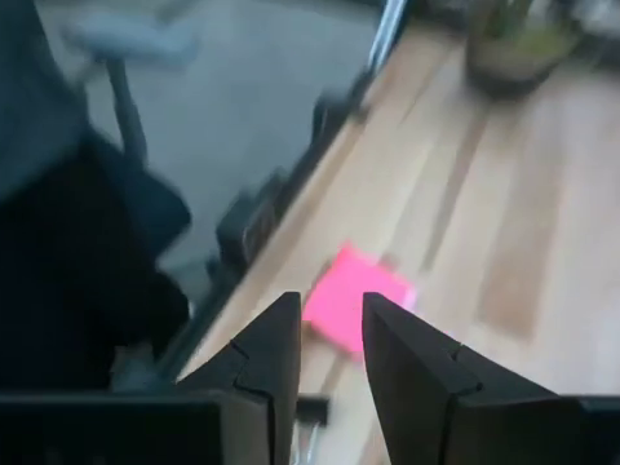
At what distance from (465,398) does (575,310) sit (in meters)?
0.356

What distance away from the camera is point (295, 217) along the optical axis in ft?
1.308

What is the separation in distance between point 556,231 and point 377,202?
16.6cm

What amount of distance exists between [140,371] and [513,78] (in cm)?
46.5

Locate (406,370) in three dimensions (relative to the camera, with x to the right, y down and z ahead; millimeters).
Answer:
(17, 25, 75)

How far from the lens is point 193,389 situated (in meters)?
0.058

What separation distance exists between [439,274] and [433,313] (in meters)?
0.039

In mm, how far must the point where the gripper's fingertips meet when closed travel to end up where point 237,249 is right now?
240

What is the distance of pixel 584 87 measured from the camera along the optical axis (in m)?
0.524

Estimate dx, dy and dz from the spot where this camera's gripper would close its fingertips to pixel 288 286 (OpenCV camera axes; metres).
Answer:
(-0.024, 0.026, 0.247)

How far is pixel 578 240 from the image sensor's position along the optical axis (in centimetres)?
39.2

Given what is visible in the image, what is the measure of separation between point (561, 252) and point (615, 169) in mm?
137

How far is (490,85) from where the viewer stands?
1.573 feet

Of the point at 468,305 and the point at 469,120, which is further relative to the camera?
the point at 469,120

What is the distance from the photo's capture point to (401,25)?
1.889 ft

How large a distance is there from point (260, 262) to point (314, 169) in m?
0.124

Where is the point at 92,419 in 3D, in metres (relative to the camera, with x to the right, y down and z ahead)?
(-0.019, 0.016, 0.035)

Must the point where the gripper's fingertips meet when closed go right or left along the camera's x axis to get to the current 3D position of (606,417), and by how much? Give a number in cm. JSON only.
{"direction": "right", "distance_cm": 1.9}

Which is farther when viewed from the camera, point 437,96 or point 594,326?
point 437,96

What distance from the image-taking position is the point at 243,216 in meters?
0.331

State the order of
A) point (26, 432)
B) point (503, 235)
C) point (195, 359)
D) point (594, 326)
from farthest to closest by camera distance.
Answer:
point (503, 235) > point (594, 326) > point (195, 359) > point (26, 432)

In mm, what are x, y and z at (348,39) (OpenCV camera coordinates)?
(52, -268, 584)

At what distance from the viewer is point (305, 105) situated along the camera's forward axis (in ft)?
1.673

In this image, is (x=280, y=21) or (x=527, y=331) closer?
(x=527, y=331)

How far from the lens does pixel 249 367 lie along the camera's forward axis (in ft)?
0.214

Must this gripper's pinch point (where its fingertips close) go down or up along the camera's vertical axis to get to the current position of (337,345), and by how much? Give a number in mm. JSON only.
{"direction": "down", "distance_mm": 69}

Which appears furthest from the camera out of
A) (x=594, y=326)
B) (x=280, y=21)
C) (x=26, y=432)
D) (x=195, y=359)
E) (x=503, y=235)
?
(x=280, y=21)
